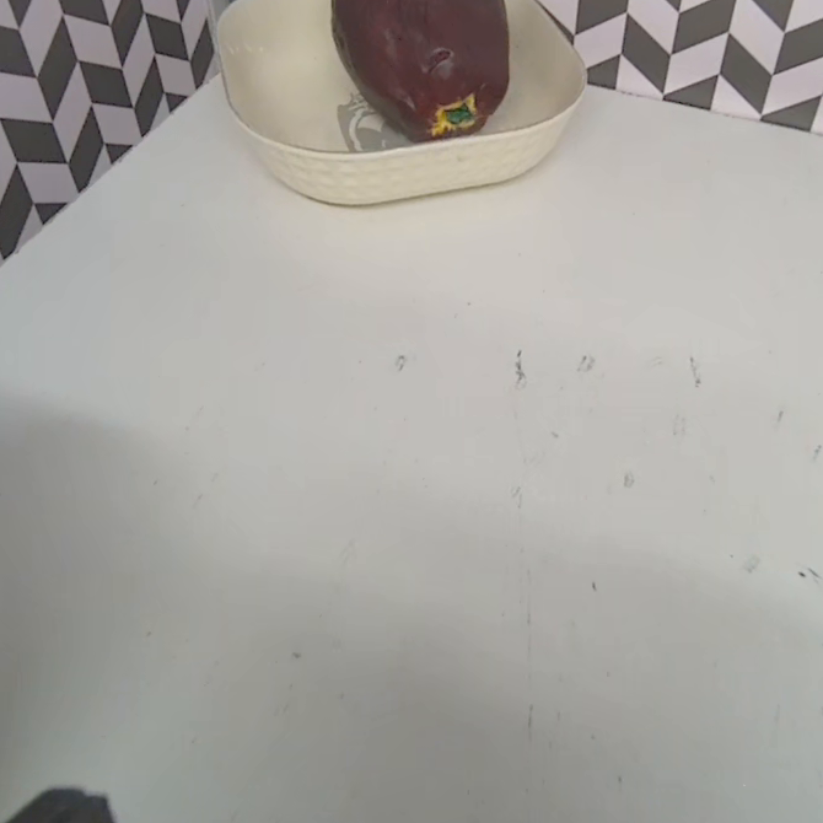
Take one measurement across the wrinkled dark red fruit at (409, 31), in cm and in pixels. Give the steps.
Actual span ≈ 7.7 cm
Edge pixels: (336, 43), (506, 17)
Span in pixels = √((506 − 336)² + (43 − 17)²) = 172 px
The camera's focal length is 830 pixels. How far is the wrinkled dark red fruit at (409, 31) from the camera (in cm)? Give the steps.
Depth = focal length × actual span / span in pixels = 830 × 7.7 / 172 = 37.2 cm
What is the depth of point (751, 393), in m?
0.284
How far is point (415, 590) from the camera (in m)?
0.232
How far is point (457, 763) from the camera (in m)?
0.201
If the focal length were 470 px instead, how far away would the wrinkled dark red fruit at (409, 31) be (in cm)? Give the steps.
Depth = focal length × actual span / span in pixels = 470 × 7.7 / 172 = 21.0 cm
